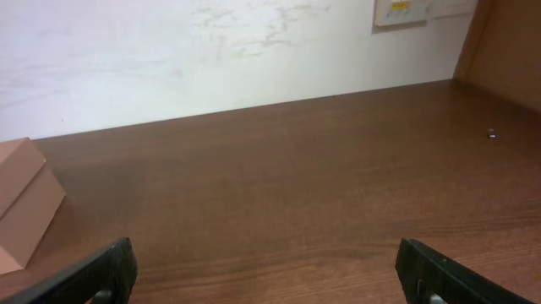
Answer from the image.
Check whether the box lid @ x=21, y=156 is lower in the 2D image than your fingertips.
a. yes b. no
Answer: b
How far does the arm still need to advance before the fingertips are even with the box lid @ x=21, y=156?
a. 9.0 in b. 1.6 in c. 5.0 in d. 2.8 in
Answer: a
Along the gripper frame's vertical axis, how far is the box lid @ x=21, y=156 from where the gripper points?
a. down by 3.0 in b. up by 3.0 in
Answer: a
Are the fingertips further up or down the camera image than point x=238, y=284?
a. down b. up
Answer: b
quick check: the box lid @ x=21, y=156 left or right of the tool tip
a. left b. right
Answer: a
